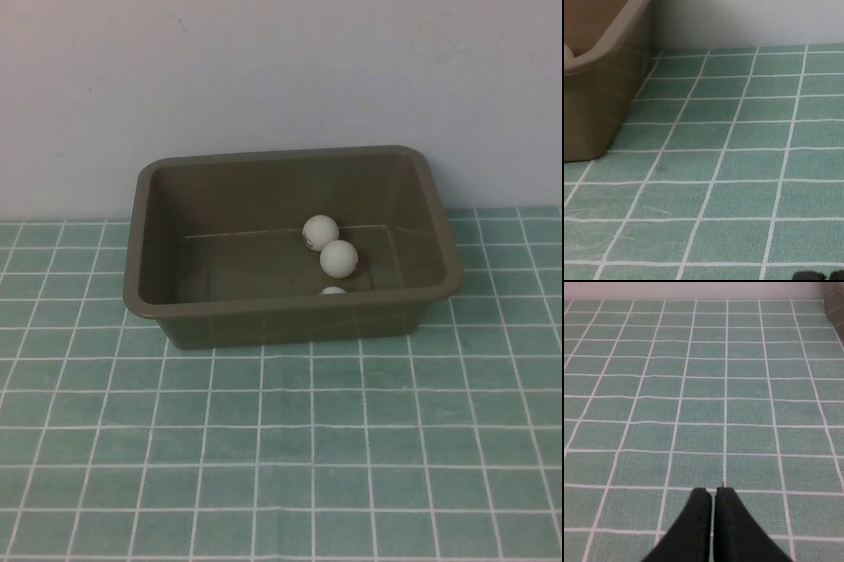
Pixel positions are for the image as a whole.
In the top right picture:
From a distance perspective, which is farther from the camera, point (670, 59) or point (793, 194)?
point (670, 59)

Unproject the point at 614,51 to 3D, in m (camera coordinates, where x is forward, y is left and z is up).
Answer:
(0.434, 0.061, 0.061)

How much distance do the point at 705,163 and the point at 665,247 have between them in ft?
0.29

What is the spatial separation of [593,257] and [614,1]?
297mm

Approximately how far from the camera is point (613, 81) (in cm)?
47.0

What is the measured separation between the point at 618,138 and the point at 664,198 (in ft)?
0.32

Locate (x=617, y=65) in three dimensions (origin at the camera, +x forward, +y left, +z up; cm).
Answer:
(47.2, 6.4, 5.6)

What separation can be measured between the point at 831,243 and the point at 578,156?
0.692ft

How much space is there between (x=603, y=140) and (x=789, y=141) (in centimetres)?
13.8

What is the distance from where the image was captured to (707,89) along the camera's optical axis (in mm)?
537

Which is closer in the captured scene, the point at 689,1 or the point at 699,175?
the point at 699,175

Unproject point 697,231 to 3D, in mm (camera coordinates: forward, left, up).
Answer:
(379, 4, -57)

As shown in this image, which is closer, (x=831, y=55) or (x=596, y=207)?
(x=596, y=207)

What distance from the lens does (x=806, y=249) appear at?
34.5 cm

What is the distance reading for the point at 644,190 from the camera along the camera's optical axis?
1.396ft

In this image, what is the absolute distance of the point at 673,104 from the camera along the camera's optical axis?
1.724ft

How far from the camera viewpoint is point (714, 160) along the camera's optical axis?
0.44 m

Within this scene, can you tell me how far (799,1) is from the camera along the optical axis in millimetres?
567

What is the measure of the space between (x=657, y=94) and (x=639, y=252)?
0.20 m

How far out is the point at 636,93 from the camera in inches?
21.77

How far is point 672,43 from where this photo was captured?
2.045ft
